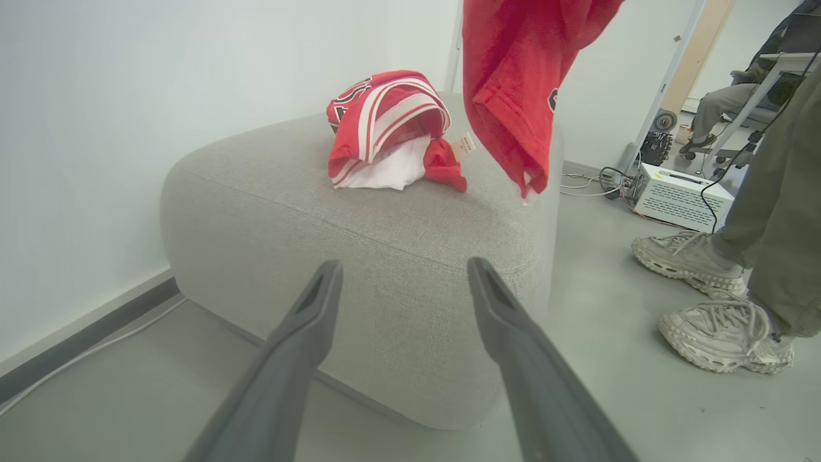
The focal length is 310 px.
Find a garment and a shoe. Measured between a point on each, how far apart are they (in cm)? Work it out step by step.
Garment: at (389, 111), depth ~ 34.4 cm
Shoe: at (680, 255), depth ~ 84.0 cm
Gap across the image ~ 78.1 cm
Depth gap = 84.0 - 34.4 = 49.6 cm
Distance = sqrt(gap across the image**2 + depth gap**2) = sqrt(78.1**2 + 49.6**2) = 92.5 cm
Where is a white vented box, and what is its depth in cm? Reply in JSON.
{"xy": [668, 188], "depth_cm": 107.7}
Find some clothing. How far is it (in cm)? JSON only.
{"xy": [526, 36], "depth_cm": 23.1}
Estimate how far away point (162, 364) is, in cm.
50.5
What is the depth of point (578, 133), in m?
1.33
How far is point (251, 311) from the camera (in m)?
0.42
